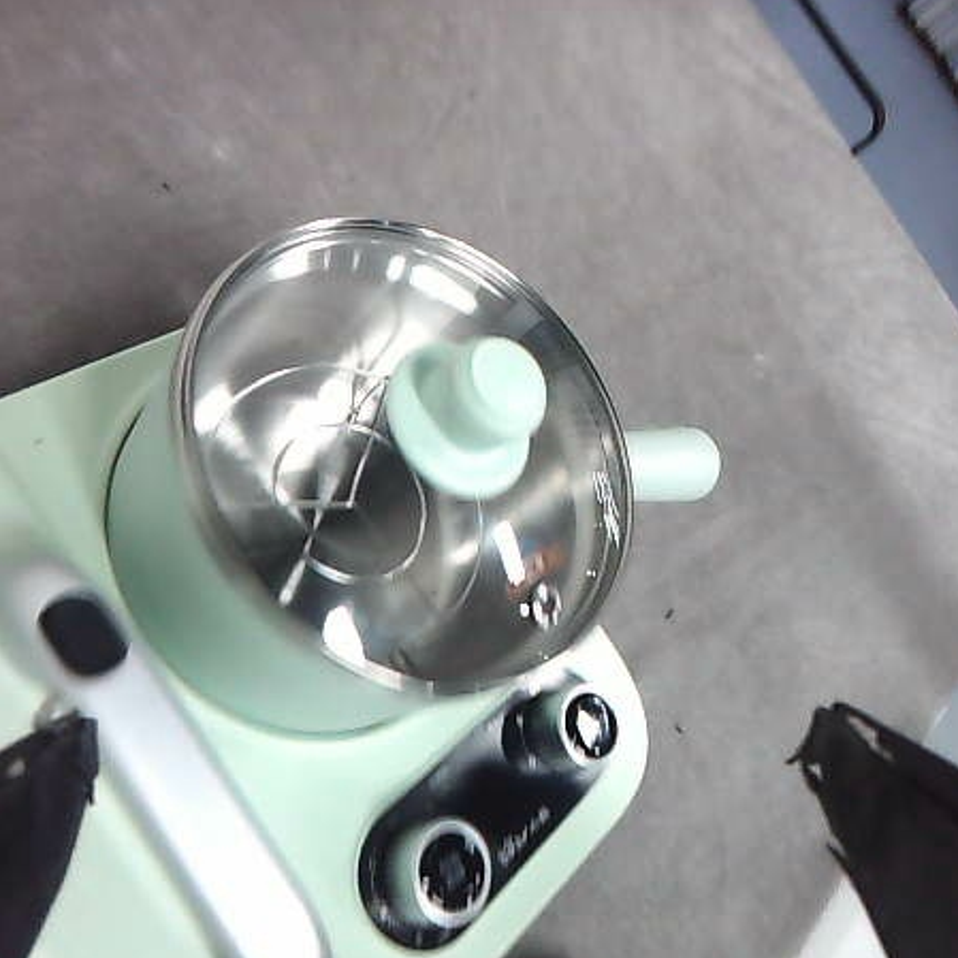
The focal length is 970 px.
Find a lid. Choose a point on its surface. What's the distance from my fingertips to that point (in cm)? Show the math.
Where the fingertips would meet: at (463, 739), depth ≈ 12.3 cm
Lid: at (299, 464), depth ≈ 32.3 cm
Forward = object depth - fingertip depth = 32.3 - 12.3 = 20.0 cm
Right of the fingertips ≈ -5.3 cm
Down from the fingertips ≈ -4.4 cm
Straight-line distance = √(forward² + right² + down²) = √(20.0² + (-5.3)² + (-4.4)²) = 21.2 cm
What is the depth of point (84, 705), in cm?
24.1
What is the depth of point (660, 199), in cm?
66.7
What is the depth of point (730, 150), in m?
0.73
